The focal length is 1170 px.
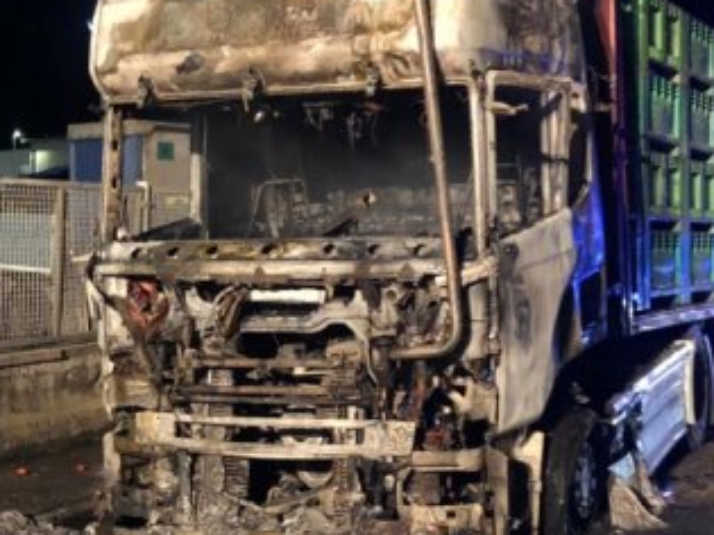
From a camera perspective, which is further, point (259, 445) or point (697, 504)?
point (697, 504)

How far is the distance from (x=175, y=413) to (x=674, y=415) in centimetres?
438

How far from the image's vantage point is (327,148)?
684 centimetres

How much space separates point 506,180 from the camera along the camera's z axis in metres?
6.23

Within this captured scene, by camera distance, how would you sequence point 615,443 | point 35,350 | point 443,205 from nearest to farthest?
point 443,205 → point 615,443 → point 35,350

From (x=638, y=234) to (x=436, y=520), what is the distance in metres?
2.92

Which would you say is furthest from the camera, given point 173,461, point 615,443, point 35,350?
point 35,350

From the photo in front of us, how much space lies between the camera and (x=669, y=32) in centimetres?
824

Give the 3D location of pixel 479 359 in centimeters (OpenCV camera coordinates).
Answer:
(56, 42, 537)

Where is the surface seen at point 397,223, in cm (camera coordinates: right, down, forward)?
(23, -25, 662)

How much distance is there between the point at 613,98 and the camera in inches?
277

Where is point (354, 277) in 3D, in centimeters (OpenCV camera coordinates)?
(-1, 5, 538)

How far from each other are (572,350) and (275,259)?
1.74 m

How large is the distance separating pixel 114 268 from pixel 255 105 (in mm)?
1110

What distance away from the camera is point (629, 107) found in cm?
744

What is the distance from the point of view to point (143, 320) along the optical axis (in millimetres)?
5891

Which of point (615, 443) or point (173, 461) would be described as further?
point (615, 443)

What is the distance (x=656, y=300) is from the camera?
8158mm

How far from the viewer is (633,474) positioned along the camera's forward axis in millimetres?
7398

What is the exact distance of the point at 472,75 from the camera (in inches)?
219

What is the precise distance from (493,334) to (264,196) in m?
2.17

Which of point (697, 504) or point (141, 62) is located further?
point (697, 504)

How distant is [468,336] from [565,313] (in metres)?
1.09
